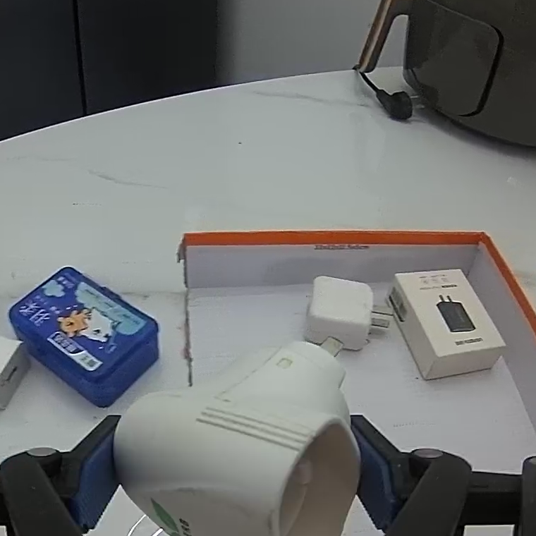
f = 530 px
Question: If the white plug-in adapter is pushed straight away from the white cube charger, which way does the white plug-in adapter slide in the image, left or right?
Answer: left

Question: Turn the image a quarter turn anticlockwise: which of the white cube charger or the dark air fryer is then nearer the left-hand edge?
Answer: the dark air fryer

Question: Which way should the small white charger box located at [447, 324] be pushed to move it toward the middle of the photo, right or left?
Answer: left

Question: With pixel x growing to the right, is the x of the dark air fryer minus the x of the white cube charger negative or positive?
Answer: positive

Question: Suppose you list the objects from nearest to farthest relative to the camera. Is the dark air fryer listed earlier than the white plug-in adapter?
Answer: no

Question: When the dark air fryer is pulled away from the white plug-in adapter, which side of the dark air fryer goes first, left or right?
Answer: right

